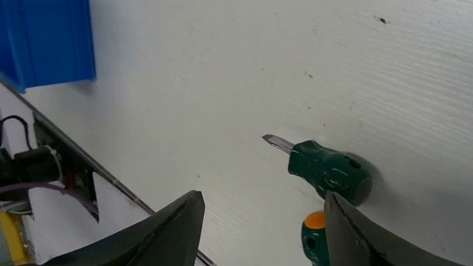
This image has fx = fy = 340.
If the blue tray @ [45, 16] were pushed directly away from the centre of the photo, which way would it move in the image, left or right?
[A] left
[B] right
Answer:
A
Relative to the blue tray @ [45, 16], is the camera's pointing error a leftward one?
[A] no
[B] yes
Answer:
A
